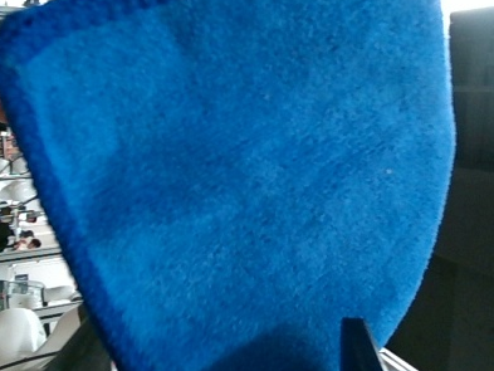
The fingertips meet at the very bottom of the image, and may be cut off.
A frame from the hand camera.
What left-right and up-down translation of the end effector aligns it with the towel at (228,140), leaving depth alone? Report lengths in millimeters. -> right 3 mm, then up 73 mm
